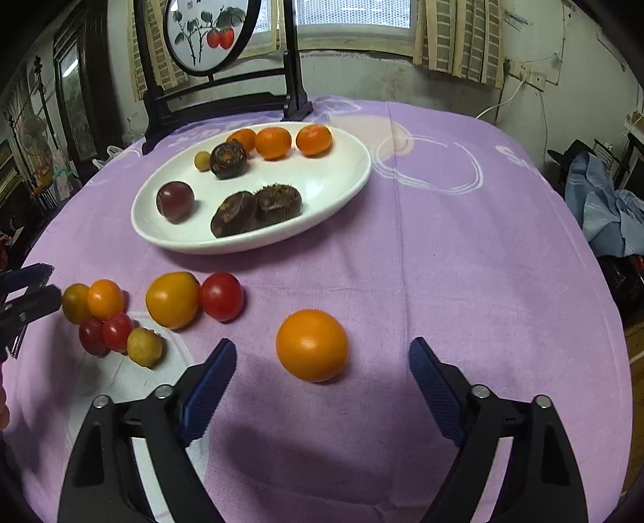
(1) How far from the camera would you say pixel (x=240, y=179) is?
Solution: 25.5 cm.
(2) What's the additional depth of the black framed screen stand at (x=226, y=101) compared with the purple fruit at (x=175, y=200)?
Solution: 18.2 cm.
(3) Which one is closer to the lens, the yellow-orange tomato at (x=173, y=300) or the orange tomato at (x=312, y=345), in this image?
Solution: The orange tomato.
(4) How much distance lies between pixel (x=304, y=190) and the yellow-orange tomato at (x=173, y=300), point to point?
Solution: 15.9 cm.
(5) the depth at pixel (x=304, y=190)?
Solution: 23.3 cm.
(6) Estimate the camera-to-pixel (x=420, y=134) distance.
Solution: 31.2 cm.
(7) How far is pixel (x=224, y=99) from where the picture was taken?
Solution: 37.1 cm.
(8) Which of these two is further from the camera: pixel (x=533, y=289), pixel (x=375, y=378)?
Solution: Pixel (x=533, y=289).
